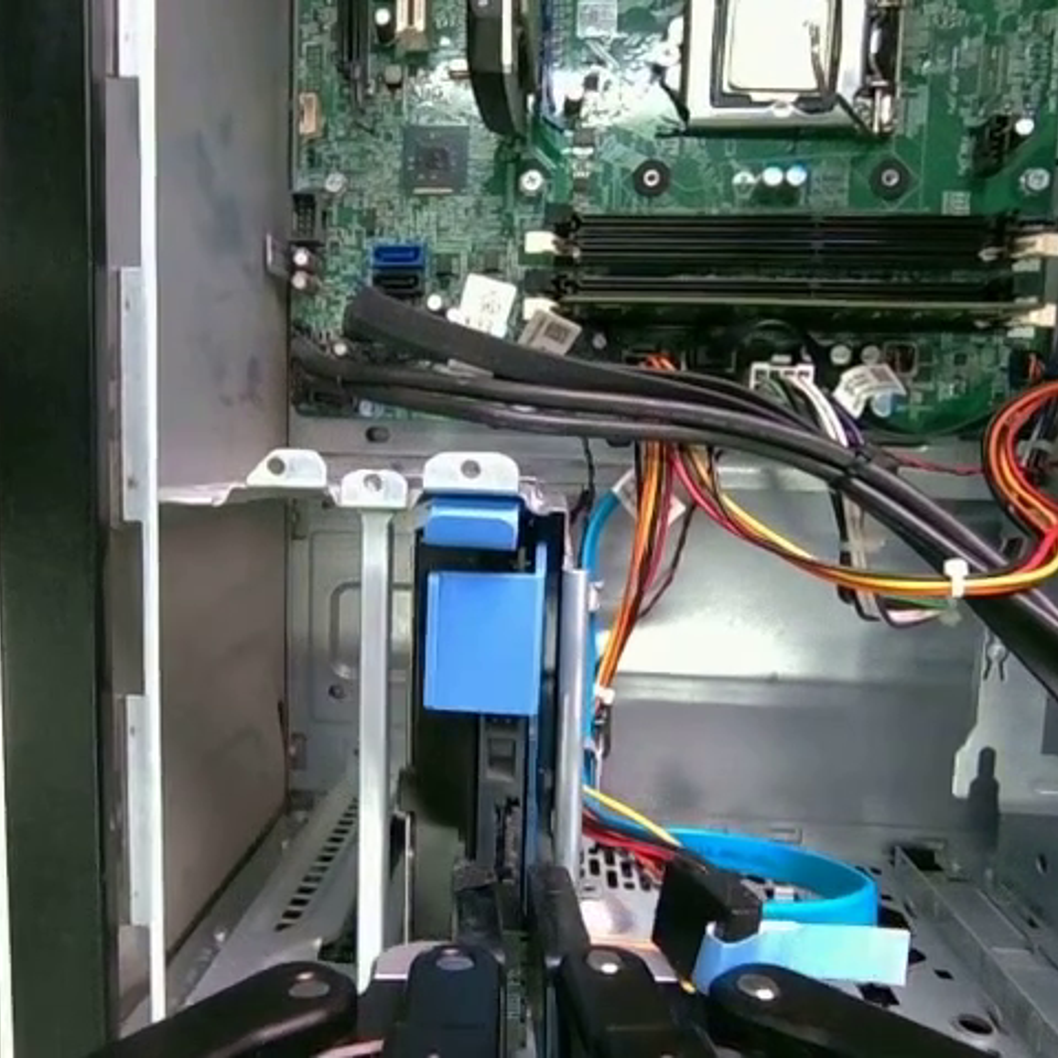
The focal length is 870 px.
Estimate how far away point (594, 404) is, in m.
0.223
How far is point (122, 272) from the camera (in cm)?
15.1
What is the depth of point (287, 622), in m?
0.323
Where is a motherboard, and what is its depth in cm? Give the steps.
Position in the image: (719, 186)
Edges: (294, 217), (1052, 217)
Span in the image = 1052 - 294 = 758 px
Real span: about 24.1 cm
Depth = focal length * real span / span in the image = 870 * 24.1 / 758 = 27.7 cm
